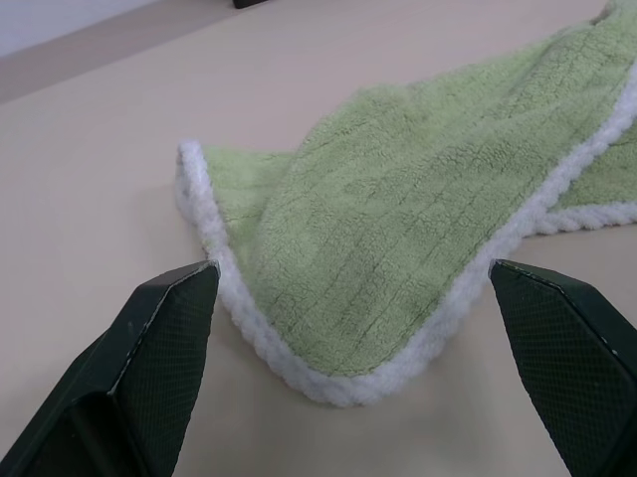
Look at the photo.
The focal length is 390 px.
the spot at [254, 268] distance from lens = 150 millimetres
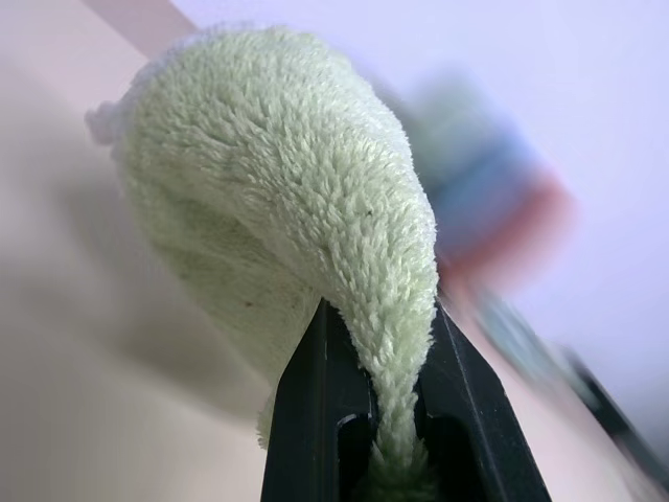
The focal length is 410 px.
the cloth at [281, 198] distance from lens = 71 millimetres
